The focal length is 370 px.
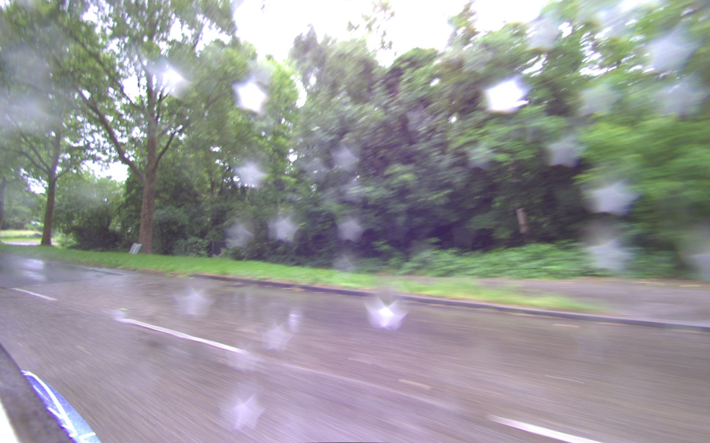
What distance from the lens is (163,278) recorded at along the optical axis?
415 inches

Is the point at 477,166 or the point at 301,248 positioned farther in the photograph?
the point at 301,248

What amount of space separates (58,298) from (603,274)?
12.8 metres

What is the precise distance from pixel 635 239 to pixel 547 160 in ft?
14.3

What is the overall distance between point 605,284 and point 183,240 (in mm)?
27422

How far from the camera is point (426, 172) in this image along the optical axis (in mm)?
13433

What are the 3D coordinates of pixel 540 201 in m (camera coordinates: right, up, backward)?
(9.08, 0.87, -17.57)

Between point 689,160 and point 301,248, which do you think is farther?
point 301,248

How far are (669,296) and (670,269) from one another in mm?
3659

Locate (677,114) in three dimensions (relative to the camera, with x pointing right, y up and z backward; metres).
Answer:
(7.27, 2.28, -8.19)

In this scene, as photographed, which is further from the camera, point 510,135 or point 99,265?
point 99,265

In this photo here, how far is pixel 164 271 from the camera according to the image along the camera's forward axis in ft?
39.0

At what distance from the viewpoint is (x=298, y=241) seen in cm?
1912

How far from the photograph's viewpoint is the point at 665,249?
31.9 ft

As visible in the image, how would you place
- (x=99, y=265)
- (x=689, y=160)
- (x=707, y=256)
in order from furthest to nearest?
(x=99, y=265) → (x=707, y=256) → (x=689, y=160)

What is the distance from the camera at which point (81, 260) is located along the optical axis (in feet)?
51.5

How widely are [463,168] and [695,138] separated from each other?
251 inches

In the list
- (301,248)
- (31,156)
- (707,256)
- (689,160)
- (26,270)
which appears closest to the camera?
(689,160)

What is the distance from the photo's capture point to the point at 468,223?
15438mm

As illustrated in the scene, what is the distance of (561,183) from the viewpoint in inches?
552

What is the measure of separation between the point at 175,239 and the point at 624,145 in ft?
91.4

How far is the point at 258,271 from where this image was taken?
33.0 ft

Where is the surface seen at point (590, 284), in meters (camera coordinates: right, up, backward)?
(5.13, -1.32, -7.85)
